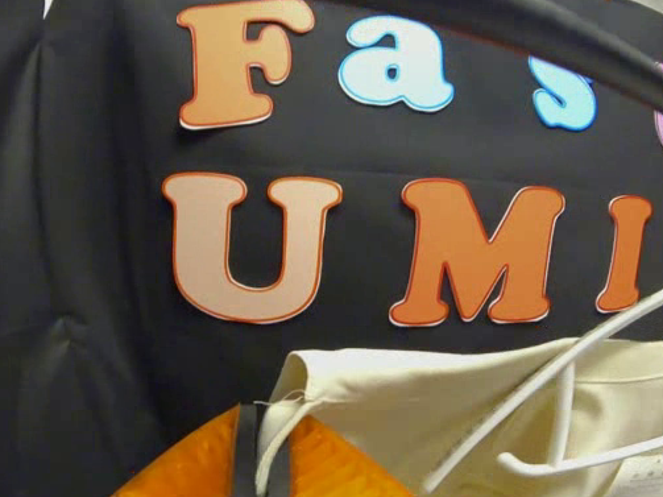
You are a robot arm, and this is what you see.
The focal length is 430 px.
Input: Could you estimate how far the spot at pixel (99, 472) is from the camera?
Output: Roughly 27.4 in from the viewpoint.
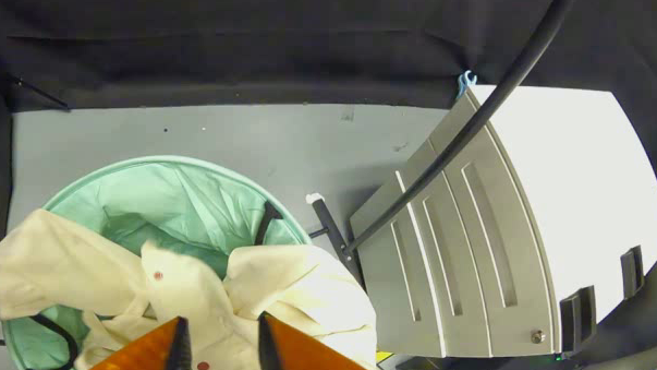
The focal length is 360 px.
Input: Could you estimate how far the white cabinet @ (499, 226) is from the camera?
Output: Roughly 17.9 in from the viewpoint.
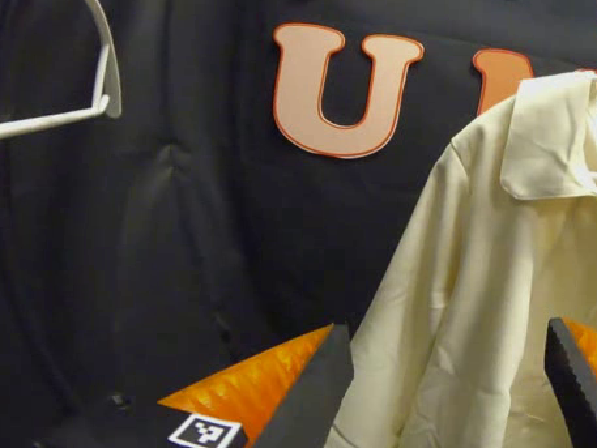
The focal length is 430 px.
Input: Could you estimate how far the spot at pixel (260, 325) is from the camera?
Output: Roughly 47.0 in from the viewpoint.
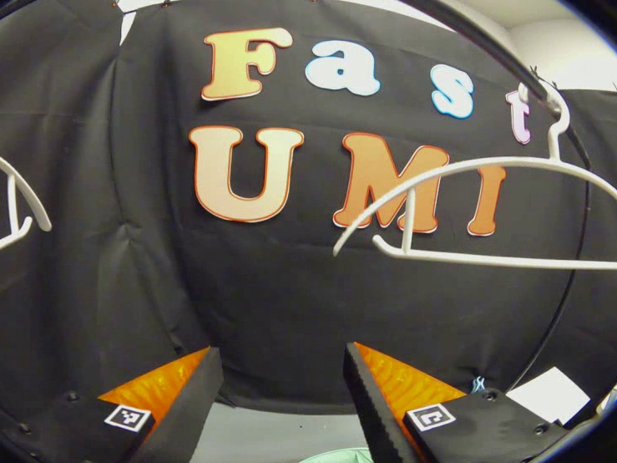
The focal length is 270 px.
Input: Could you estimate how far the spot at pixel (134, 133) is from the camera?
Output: Roughly 24.6 in from the viewpoint.
